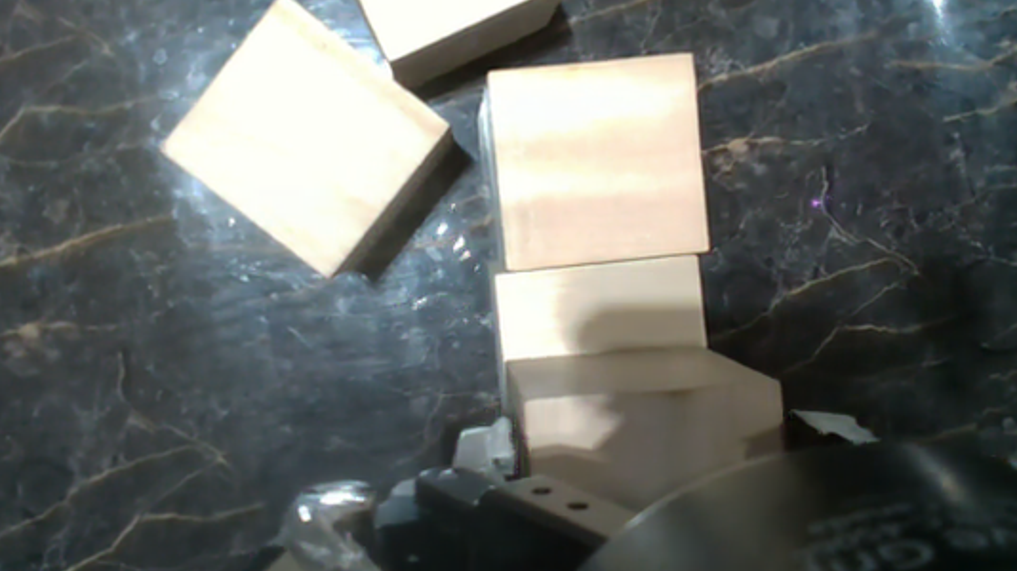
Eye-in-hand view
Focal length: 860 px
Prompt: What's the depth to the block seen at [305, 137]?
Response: 26.2 cm

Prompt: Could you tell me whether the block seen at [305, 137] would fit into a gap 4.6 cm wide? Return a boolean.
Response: false

